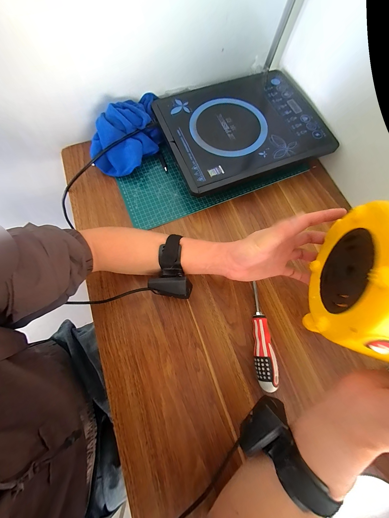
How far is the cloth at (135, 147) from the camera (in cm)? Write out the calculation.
Edges: (125, 100), (125, 176)
True span across the view: about 17.1 cm
Span in pixels = 176 - 100 = 76 px
Focal length: about 190 px
Distance from the camera = focal length * true span / span in pixels = 190 * 17.1 / 76 = 42.8 cm
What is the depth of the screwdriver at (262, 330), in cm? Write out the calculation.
Edges: (252, 284), (273, 392)
True span across the view: about 19.3 cm
Span in pixels = sqrt((273 - 252)^2 + (392 - 284)^2) = 110 px
Distance from the camera = focal length * true span / span in pixels = 190 * 19.3 / 110 = 33.3 cm
